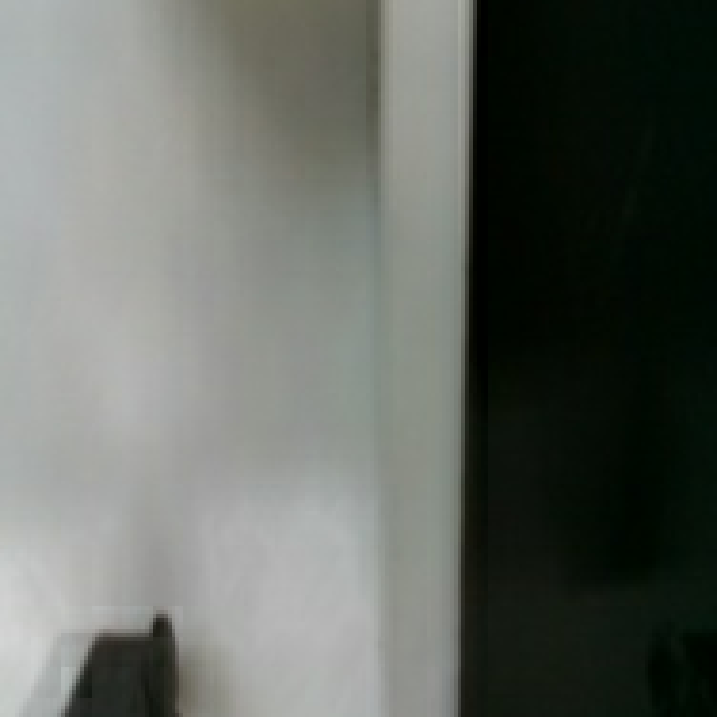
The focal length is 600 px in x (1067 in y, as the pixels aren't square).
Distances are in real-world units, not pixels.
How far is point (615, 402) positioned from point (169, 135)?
67 mm

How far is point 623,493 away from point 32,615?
8.9 centimetres

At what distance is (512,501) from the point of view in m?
0.09

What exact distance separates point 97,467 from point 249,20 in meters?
0.04

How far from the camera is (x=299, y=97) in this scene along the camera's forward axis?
78 mm

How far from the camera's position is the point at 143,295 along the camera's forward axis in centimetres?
8.2

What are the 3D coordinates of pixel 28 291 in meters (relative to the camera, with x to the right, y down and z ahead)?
(-0.044, -0.005, 0.081)

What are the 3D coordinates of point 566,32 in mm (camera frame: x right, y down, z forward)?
(28, -24, 80)

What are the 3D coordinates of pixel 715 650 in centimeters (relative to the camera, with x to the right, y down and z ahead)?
(4.6, 2.1, 7.6)

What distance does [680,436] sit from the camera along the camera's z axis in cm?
9.1

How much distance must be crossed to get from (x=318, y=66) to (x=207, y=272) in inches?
0.85

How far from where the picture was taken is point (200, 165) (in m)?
0.08

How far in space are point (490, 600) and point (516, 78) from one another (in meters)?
0.04

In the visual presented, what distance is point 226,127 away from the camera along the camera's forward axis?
79 mm

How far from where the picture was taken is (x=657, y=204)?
0.08 metres

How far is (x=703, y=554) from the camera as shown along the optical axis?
9.5cm

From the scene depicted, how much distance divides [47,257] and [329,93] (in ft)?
0.13

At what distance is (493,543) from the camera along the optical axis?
9.3 centimetres
